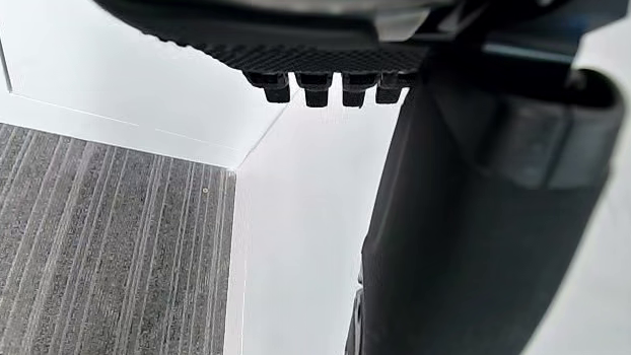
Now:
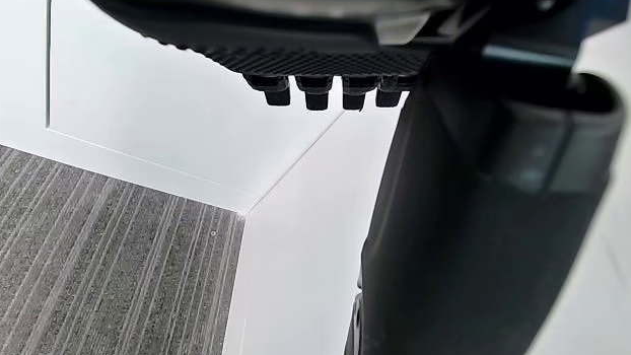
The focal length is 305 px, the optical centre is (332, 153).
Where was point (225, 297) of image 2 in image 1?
[225, 249]
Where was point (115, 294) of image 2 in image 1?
[113, 255]
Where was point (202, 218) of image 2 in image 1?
[192, 176]
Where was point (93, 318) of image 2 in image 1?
[96, 279]
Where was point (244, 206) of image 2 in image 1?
[234, 161]
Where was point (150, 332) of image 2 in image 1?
[154, 286]
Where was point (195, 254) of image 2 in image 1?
[189, 211]
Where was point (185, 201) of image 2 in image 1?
[171, 160]
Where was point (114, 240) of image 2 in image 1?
[103, 204]
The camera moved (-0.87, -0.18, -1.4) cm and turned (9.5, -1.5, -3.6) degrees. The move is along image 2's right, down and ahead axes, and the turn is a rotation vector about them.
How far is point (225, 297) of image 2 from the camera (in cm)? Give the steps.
Match in image 1: (225, 249)
Lens distortion: small
Corrected for the turn = (225, 249) rotated by (-9.5, 1.5, 3.6) degrees = (219, 300)
Shift in x = 219 - 225 = -6 px, too small to triangulate
Depth: about 61.7 cm
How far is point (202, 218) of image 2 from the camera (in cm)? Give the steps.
Match in image 1: (192, 176)
Lens distortion: small
Corrected for the turn = (192, 176) rotated by (-9.5, 1.5, 3.6) degrees = (196, 219)
Shift in x = 196 - 202 = -6 px, too small to triangulate
Depth: about 67.6 cm
